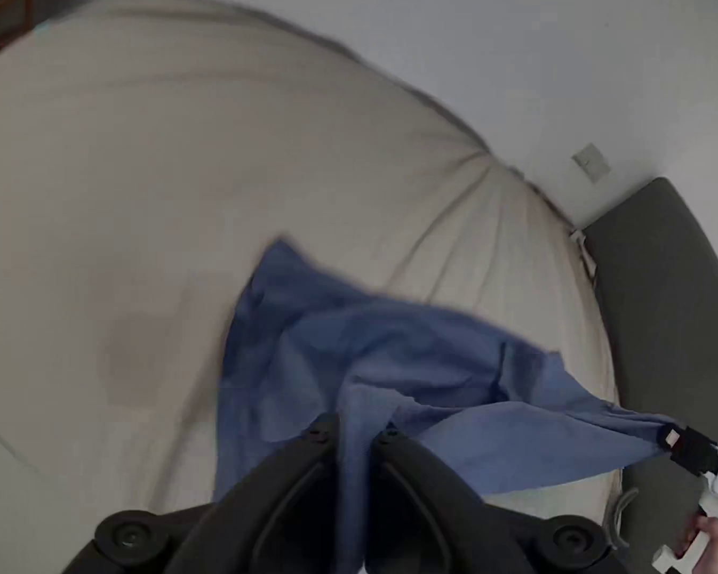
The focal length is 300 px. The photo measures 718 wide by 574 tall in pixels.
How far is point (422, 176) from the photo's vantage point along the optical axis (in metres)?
0.59

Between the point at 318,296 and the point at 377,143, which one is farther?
the point at 377,143

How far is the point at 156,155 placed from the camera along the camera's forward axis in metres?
0.31

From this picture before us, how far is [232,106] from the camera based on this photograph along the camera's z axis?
1.357 feet

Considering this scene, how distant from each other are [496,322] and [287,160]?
43.5 centimetres

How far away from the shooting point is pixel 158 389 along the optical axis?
8.52 inches

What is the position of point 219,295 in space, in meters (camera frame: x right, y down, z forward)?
(-0.140, 0.009, 0.284)

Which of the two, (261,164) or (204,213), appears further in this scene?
(261,164)

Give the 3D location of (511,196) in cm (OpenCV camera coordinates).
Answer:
(47.2, -27.9, 83.6)

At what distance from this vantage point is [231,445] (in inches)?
8.29

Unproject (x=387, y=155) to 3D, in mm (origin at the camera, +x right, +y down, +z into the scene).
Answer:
(57, -258, 558)

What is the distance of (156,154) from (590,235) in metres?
1.47

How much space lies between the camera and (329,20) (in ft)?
2.26

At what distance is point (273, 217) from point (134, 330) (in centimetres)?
20.8

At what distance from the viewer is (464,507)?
0.06m

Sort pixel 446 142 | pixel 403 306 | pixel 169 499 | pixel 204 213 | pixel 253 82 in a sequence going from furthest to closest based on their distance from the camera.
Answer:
pixel 446 142, pixel 253 82, pixel 403 306, pixel 204 213, pixel 169 499

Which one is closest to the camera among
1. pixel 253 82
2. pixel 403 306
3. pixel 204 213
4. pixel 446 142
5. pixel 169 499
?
pixel 169 499

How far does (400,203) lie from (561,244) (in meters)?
0.78

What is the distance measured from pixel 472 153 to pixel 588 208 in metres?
0.69

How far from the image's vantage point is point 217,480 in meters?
0.20

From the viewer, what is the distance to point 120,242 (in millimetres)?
249

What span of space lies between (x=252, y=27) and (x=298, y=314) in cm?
82.2

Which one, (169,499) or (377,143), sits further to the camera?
(377,143)
